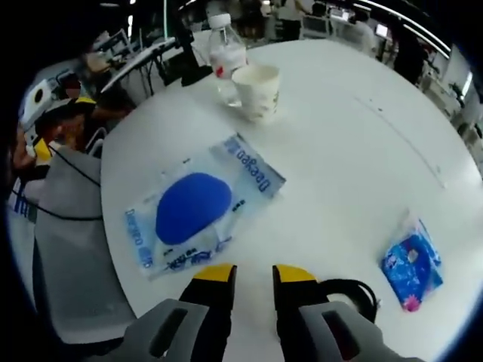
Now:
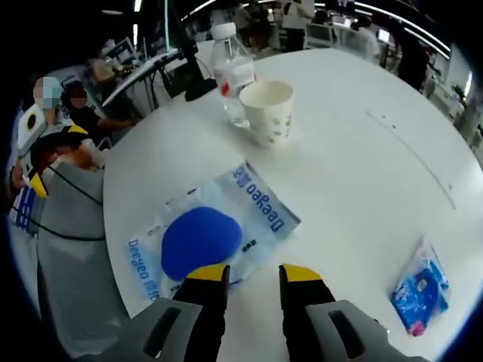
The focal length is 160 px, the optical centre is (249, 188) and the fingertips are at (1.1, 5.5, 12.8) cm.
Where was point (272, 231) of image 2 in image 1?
[259, 191]
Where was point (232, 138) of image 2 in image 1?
[225, 115]
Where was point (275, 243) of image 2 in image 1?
[262, 203]
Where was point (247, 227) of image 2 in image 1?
[237, 188]
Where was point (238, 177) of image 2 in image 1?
[229, 146]
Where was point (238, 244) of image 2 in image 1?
[228, 205]
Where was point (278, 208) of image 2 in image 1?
[265, 169]
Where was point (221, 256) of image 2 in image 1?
[212, 217]
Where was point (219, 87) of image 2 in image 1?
[214, 70]
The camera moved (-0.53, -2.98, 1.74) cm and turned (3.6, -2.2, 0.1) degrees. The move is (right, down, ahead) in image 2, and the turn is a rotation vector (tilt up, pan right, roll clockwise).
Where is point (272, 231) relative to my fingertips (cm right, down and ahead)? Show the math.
In image 1: (259, 191)
Lens distortion: small
With the camera's turn undone = (259, 191) rotated by (-3.6, 2.2, -0.1) degrees = (265, 201)
Disparity in y = 201 - 231 = -30 px
Pixels from centre = 201 - 188 = 13 px
Depth = (focal length · move down - pixels from centre · move ahead) / disparity = (160 · (-2.98) - 13 · 1.74) / (-30) = (-476.8 - 22.62) / (-30) = -499.42 / (-30) = 16.6 cm
Right of the camera ≈ 2.4 cm
Down from the camera ≈ 4.7 cm
From the fingertips = (right, down, depth) - fingertips = (2.4, 4.7, 16.6) - (1.1, 5.5, 12.8) = (1.3, -0.8, 3.8) cm
Between the fingers? no
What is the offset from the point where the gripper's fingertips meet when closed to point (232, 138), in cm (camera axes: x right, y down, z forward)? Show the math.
In image 1: (225, 115)
Lens distortion: too large to triangulate
Depth ≈ 25.2 cm
Right of the camera ≈ -2.7 cm
Down from the camera ≈ -8.2 cm
From the fingertips = (right, down, depth) - fingertips = (-2.7, -8.2, 25.2) - (1.1, 5.5, 12.8) = (-3.8, -13.7, 12.4) cm
Between the fingers? no
